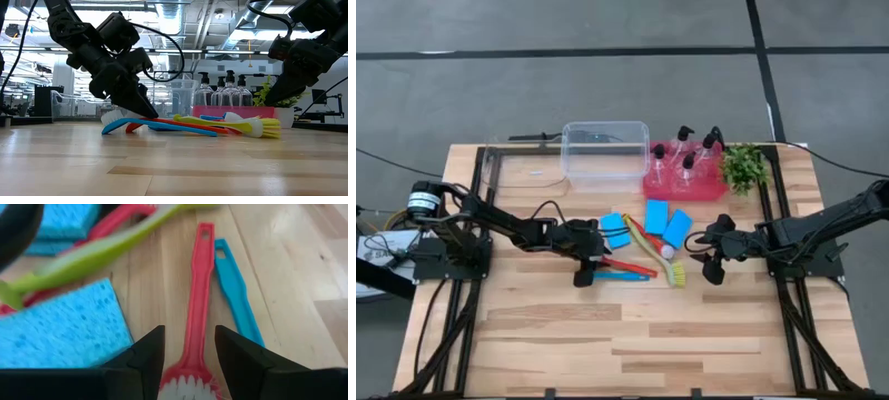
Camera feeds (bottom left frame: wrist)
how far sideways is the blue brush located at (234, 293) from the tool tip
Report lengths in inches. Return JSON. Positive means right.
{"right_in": 1.6}

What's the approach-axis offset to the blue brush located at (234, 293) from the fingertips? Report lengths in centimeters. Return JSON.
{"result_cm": 5.1}

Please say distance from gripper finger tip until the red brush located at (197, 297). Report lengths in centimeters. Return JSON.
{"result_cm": 4.4}

